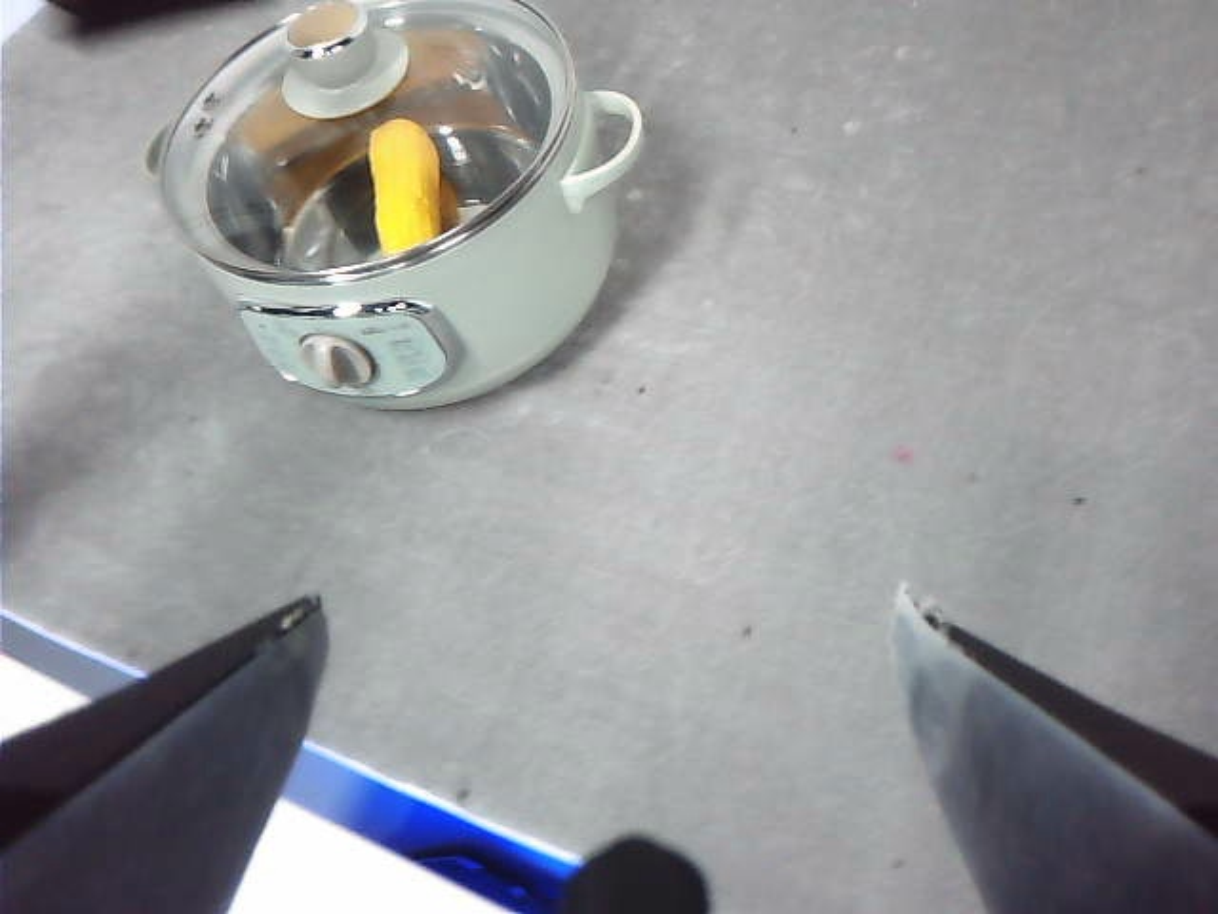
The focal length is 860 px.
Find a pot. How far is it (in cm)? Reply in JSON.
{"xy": [478, 286], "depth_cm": 45.9}
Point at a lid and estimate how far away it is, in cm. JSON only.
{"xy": [478, 115], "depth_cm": 57.3}
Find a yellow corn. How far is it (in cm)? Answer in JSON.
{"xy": [404, 181], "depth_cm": 53.4}
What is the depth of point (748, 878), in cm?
38.8
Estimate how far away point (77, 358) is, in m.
0.611
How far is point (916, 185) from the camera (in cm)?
57.3
